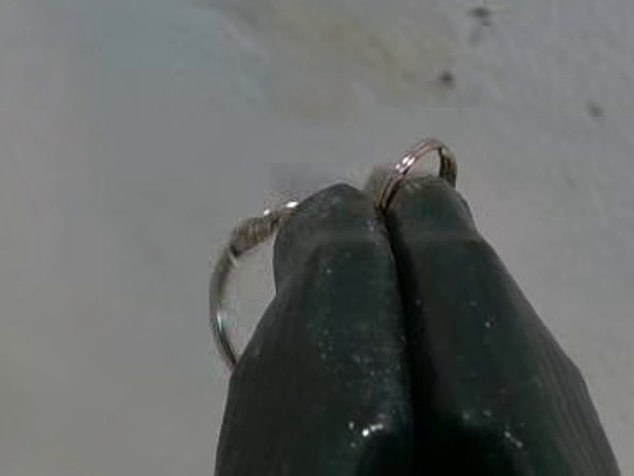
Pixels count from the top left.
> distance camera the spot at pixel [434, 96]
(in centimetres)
23.0 cm
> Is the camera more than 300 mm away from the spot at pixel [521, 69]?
nope
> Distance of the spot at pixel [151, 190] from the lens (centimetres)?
28.9 cm
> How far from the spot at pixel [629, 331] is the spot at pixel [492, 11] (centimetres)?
11.9 cm
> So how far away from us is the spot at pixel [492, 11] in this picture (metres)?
0.211 m
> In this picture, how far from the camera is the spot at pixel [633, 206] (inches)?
8.7 in
